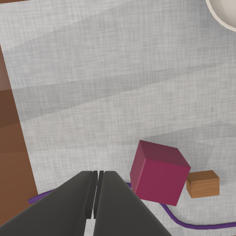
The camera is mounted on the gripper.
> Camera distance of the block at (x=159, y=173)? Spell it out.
twenty-one centimetres
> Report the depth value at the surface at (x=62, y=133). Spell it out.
twenty-five centimetres
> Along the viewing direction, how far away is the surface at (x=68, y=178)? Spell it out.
twenty-seven centimetres
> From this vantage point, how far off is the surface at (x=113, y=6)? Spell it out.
twenty-one centimetres
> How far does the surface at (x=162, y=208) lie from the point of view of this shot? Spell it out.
twenty-eight centimetres
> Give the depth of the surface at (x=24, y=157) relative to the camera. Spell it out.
twenty-six centimetres
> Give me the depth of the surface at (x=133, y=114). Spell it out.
twenty-four centimetres
